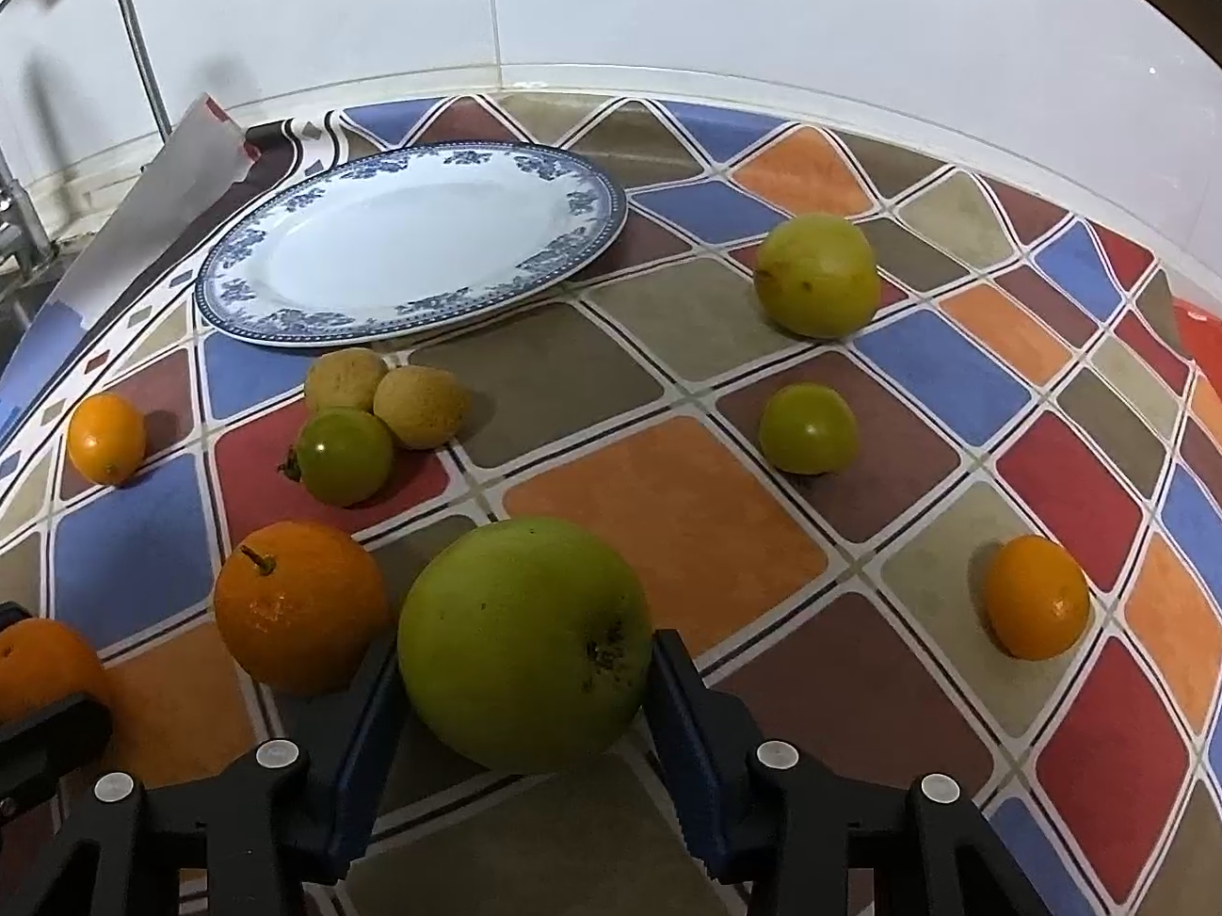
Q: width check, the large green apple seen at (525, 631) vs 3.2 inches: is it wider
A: No.
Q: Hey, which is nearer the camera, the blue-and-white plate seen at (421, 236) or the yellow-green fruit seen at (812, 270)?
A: yellow-green fruit
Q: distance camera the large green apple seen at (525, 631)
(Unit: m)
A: 0.089
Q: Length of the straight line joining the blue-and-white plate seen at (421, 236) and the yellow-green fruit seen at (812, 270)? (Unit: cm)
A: 18.4
